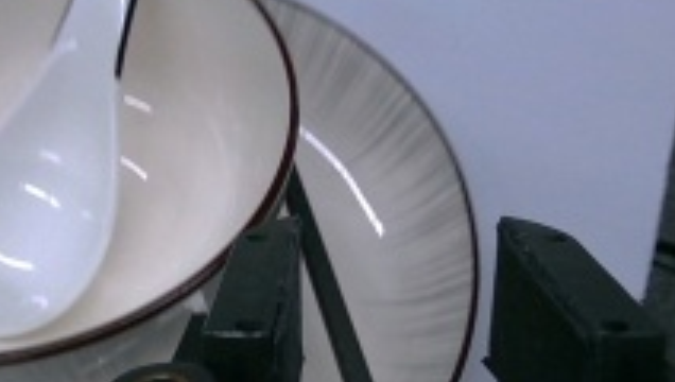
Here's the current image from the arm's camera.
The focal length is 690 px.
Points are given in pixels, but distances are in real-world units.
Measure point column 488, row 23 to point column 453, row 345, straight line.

Around 14.8 centimeters.

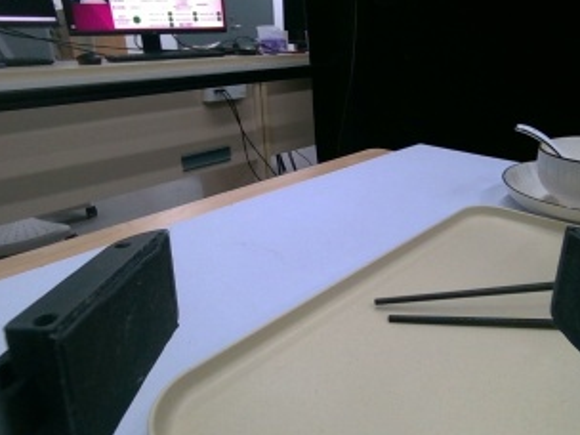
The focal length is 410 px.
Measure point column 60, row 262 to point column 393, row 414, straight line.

Around 32.4 centimeters.

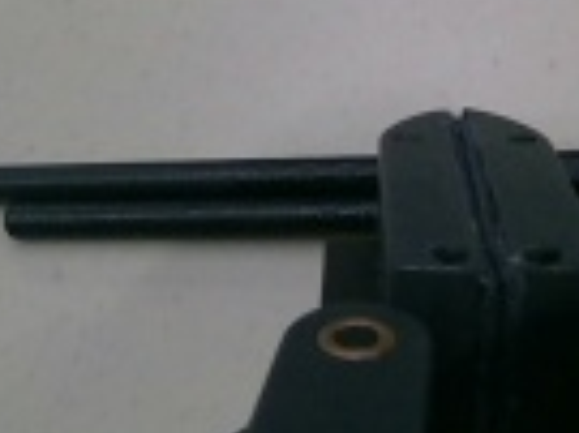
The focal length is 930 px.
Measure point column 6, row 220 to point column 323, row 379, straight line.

Around 6.4 centimeters.

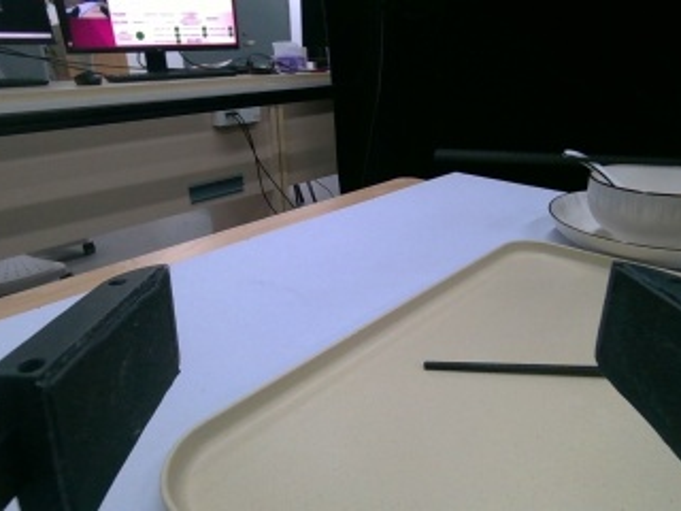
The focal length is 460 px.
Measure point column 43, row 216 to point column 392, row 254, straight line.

Around 118.3 centimeters.

